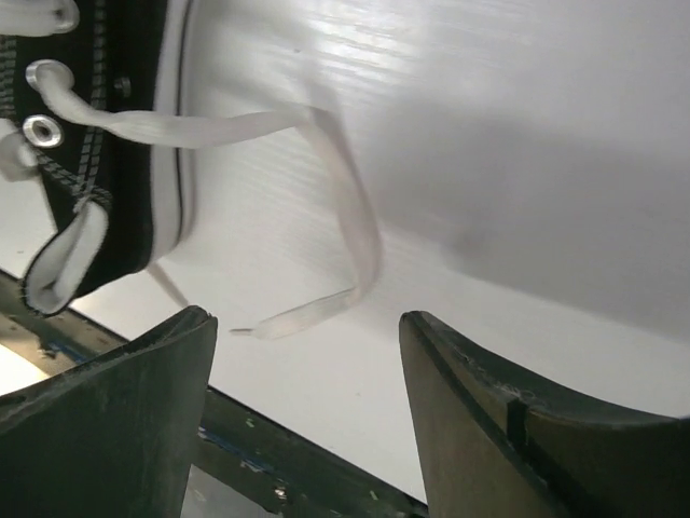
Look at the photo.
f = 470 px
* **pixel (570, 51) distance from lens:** 11.7 cm
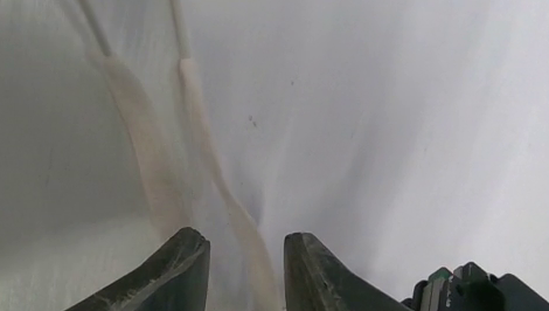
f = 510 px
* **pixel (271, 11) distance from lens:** 15.1 cm
